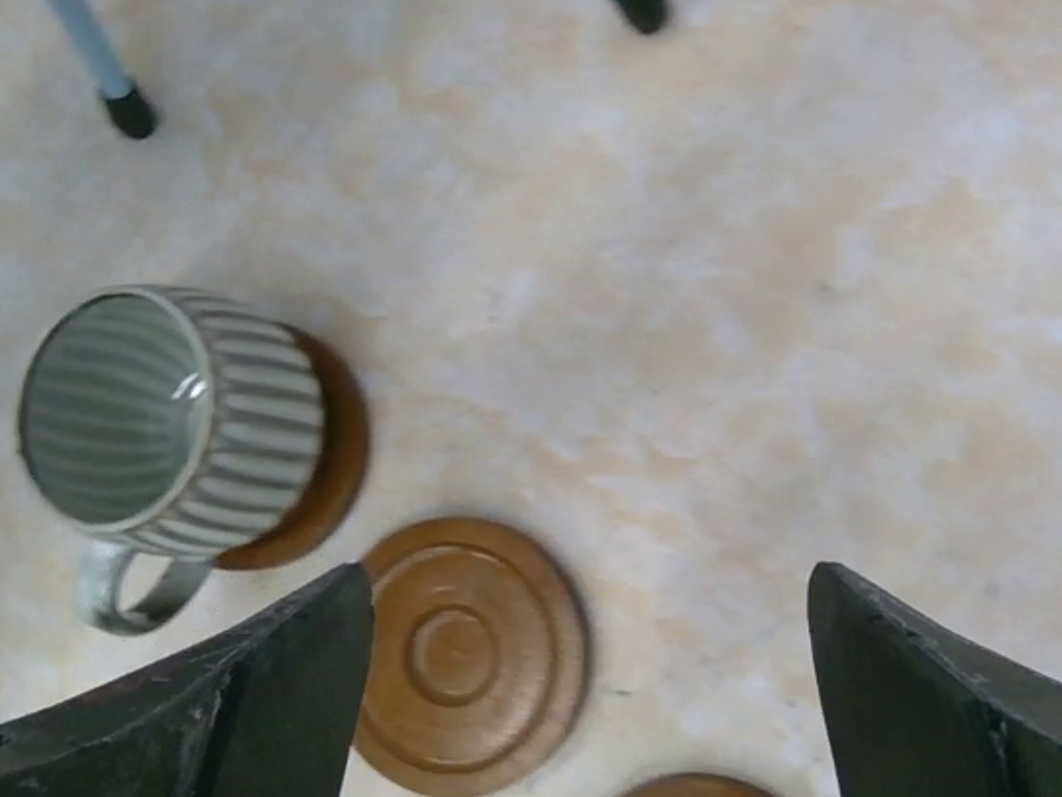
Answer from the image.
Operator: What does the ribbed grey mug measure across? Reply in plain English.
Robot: A gripper closing on the ribbed grey mug needs an opening of about 10.1 cm.
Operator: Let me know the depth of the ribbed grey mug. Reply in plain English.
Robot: The camera sees the ribbed grey mug at a depth of 36.4 cm.
